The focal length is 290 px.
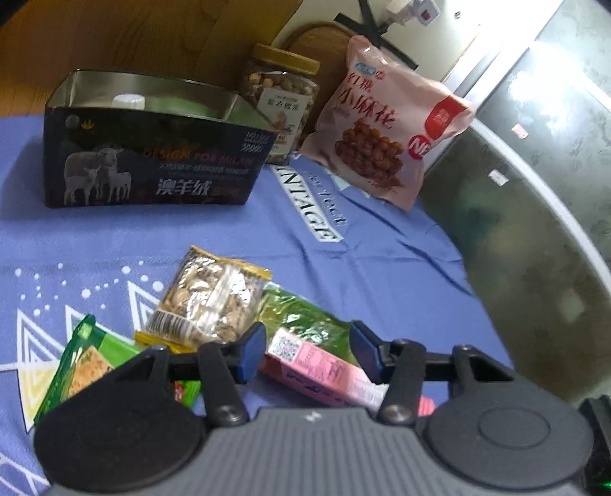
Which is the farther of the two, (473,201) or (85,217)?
(473,201)

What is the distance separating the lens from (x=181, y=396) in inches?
4.64

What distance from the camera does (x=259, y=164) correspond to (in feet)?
0.820

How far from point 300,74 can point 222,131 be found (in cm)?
16.5

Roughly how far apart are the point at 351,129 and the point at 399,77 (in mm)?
116

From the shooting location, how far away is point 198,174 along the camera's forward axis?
219 mm

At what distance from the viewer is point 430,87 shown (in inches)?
14.06

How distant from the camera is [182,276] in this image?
0.547 feet

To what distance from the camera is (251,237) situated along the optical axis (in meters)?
0.247

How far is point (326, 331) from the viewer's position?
0.207 metres

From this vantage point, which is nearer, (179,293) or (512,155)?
(179,293)

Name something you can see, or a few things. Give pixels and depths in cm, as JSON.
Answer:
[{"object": "seed packet", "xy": [206, 305], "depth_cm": 16.0}, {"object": "pink carton", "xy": [324, 366], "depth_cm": 14.8}, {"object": "big pink snack bag", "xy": [385, 126], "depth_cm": 38.4}, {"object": "open dark tin", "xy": [153, 160], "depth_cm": 18.3}, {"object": "shiny green packet", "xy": [306, 317], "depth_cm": 20.5}, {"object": "green cracker packet", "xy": [88, 363], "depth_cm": 9.7}]

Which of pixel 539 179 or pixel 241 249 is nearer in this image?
pixel 241 249

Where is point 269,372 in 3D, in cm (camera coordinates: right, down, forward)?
(-2.5, 6.4, 15.5)

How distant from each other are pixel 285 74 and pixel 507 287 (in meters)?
0.542

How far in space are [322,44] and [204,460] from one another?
0.474 meters

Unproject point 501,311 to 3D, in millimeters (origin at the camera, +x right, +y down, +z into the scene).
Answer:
(384, 102, 482)

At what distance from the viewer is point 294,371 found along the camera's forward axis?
0.142m
